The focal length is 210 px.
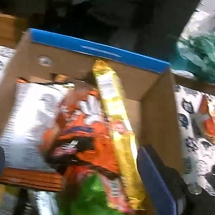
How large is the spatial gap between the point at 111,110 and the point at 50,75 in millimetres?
143

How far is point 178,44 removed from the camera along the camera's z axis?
0.55 metres

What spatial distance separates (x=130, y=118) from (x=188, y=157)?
0.432 ft

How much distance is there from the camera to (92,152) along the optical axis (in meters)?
0.26

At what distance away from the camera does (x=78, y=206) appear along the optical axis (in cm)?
21.9

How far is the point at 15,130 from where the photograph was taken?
0.650ft

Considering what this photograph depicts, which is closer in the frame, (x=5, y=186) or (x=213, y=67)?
(x=5, y=186)

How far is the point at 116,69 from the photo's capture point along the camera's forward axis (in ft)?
1.10

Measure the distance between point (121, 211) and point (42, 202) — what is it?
106 millimetres

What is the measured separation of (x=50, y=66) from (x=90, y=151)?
0.558 ft

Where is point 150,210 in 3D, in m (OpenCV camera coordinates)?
(0.064, 0.140, 0.259)

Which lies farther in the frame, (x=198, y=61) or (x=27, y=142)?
(x=198, y=61)

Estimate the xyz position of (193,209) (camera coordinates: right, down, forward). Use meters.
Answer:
(0.035, 0.040, 0.070)

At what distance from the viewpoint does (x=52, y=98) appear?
0.826 ft

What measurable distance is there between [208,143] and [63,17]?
0.55 meters

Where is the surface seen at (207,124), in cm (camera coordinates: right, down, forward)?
(18.7, 3.4, 35.6)

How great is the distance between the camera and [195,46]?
0.57 m

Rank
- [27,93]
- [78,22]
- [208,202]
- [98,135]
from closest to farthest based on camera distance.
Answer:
[208,202]
[27,93]
[98,135]
[78,22]

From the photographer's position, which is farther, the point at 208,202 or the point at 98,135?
the point at 98,135

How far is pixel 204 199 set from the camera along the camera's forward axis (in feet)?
0.24

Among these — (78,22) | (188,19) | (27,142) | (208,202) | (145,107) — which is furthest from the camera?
(78,22)

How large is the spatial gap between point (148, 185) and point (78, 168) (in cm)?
16.7

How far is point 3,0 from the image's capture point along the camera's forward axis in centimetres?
70.1
